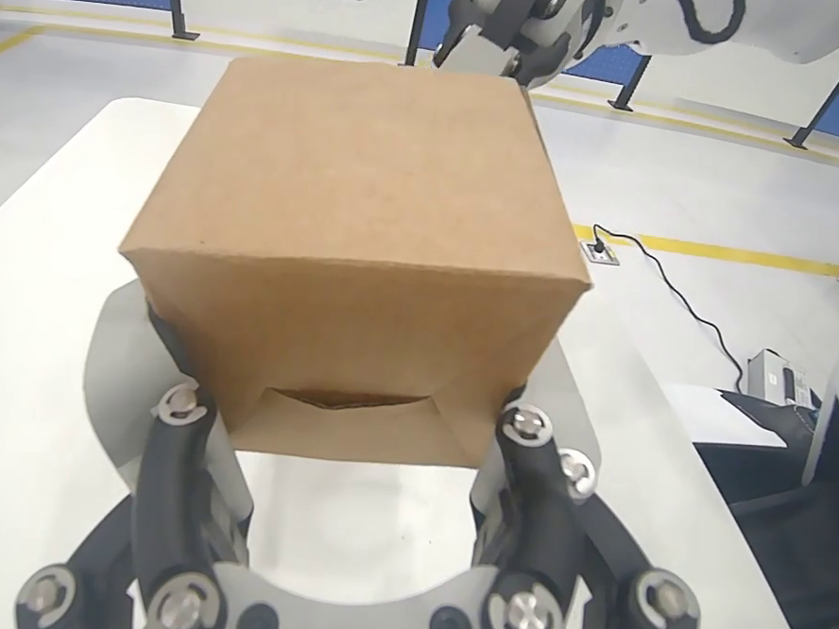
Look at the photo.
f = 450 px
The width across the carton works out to eight centimetres.
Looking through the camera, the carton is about eight centimetres away.
